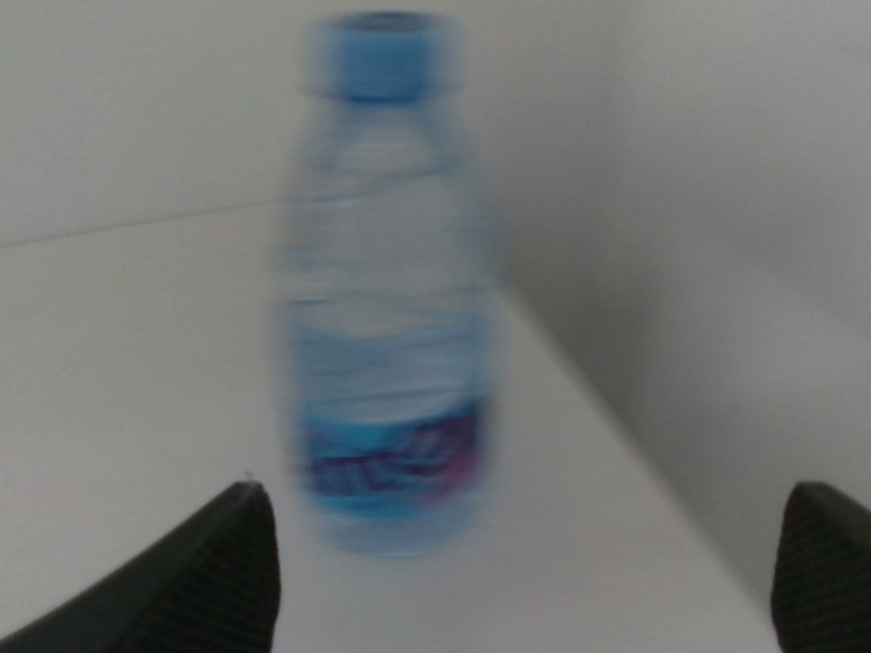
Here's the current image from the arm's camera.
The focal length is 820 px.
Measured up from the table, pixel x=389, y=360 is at 0.079 m.
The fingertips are 0.123 m off the table.
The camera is 0.214 m above the table.
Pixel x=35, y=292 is 0.000 m above the table.
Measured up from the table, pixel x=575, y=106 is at 0.043 m.
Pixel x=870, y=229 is 0.051 m above the table.
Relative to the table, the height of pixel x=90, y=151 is 0.056 m.
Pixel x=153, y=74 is 0.094 m above the table.
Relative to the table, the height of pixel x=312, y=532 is 0.000 m.
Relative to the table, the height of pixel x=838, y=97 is 0.101 m.
